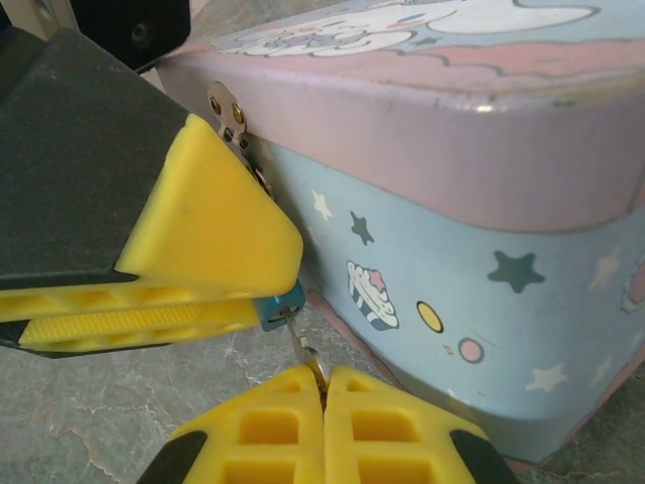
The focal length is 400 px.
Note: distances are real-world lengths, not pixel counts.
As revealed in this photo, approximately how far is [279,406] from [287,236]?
3.7cm

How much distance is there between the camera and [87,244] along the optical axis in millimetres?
63

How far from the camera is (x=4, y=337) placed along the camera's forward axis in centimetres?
9.1

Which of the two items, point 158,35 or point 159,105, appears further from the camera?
point 158,35

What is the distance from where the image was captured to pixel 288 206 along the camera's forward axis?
0.321 ft

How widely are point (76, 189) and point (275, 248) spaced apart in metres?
0.039

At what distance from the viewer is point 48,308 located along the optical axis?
0.075 metres

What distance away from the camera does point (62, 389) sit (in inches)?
10.80

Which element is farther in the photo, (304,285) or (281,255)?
(304,285)

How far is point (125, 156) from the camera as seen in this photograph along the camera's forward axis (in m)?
0.071

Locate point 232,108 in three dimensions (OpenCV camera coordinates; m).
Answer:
(-0.022, -0.030, 0.091)

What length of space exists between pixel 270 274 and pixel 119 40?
0.099m

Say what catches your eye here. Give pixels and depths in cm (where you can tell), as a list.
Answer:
- hasp [226,109]: 9.5 cm
- key [300,338]
- teal padlock [276,306]: 9.5 cm

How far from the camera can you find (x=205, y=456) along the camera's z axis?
2.29 inches

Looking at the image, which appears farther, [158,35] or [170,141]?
[158,35]

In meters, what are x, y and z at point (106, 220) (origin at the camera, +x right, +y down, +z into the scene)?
(-0.037, -0.003, 0.065)

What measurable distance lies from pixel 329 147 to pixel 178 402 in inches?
7.94

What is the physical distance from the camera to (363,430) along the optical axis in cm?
7.2
